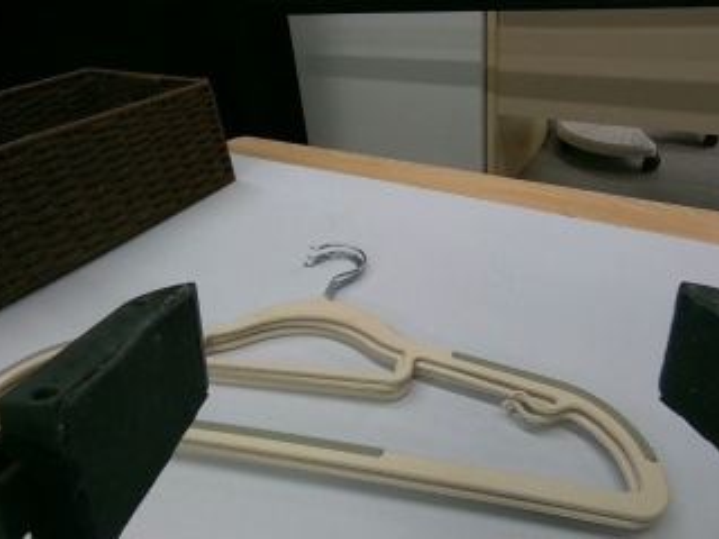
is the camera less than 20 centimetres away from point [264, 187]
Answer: Nope.
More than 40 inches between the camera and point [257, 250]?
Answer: Nope.
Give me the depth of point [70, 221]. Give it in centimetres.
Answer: 46 centimetres.
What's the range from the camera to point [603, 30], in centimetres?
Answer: 123 centimetres.
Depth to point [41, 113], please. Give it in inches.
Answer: 26 inches.
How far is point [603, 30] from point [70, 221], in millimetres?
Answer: 1314 millimetres.
